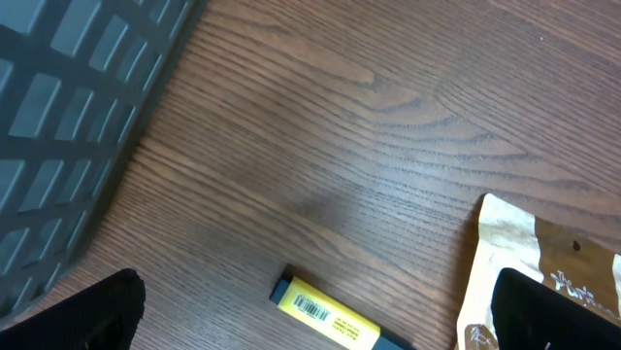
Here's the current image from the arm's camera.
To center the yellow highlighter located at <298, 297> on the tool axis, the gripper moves 0.9 centimeters to the left and 10.5 centimeters down.
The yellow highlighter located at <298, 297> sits 14.1 centimeters from the gripper's fingertips.
